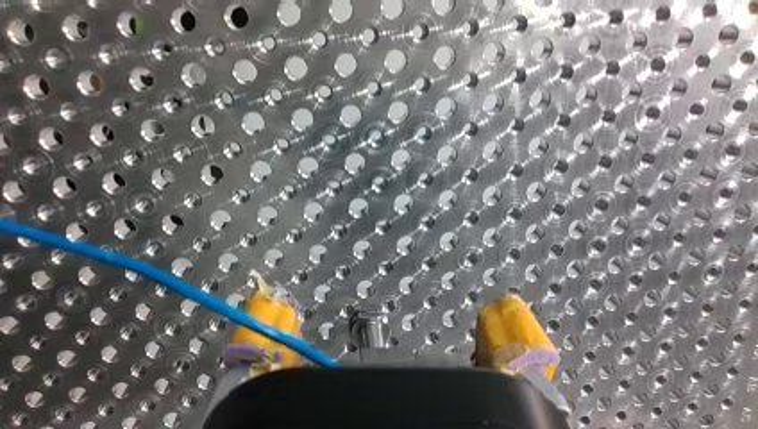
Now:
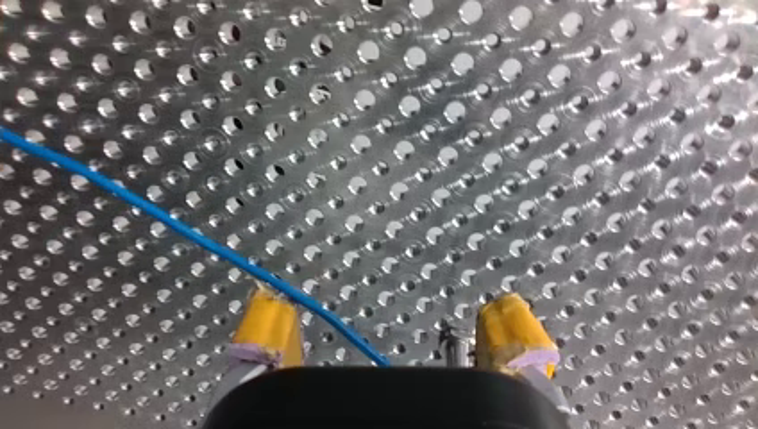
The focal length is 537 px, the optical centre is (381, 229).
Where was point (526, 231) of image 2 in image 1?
[406, 184]
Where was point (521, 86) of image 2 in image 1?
[356, 27]
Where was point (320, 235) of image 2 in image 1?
[186, 243]
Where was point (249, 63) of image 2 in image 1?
[50, 62]
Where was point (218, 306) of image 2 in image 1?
[90, 359]
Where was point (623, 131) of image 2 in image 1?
[471, 53]
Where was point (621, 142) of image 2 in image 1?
[472, 65]
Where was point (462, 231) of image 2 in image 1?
[340, 200]
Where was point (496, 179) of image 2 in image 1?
[359, 134]
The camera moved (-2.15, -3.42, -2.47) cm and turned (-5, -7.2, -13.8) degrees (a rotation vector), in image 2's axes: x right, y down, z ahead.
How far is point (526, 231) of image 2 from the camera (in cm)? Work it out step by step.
Match in image 1: (406, 184)
Lens distortion: small
Without the rotation = (406, 184) rotated by (5, 7.2, 13.8) degrees = (490, 151)
Shift in y = 151 - 231 = -80 px
Pixels from centre = 151 - 229 = -78 px
Depth = (focal length × move down - pixels from centre × move ahead) / shift = (537 × (-3.42) - (-78) × (-2.47)) / (-80) = (-1836.54 - 192.66) / (-80) = -2029.2 / (-80) = 25.4 cm
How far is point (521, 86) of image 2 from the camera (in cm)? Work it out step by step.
Match in image 1: (356, 27)
Lens distortion: small
Without the rotation = (356, 27) rotated by (5, 7.2, 13.8) degrees = (480, -22)
Shift in y = -22 - 86 = -108 px
Pixels from centre = -22 - 229 = -251 px
Depth = (focal length × move down - pixels from centre × move ahead) / shift = (537 × (-3.42) - (-251) × (-2.47)) / (-108) = (-1836.54 - 619.97) / (-108) = -2456.51 / (-108) = 22.7 cm
